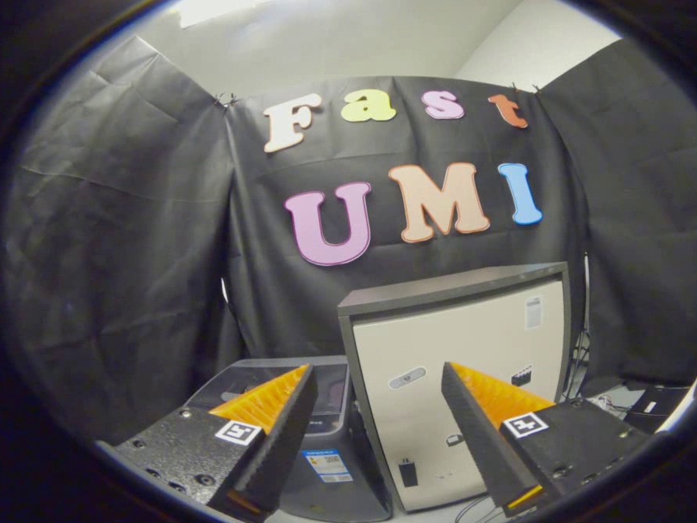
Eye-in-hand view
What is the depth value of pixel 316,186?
About 91.5 cm
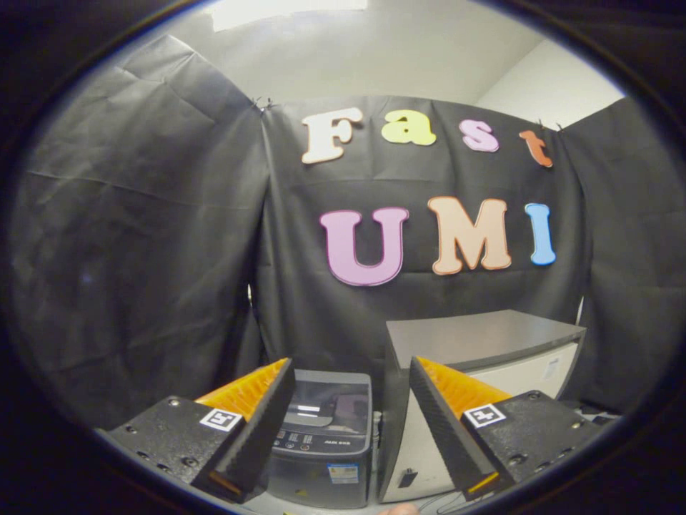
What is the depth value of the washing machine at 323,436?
About 32.2 cm
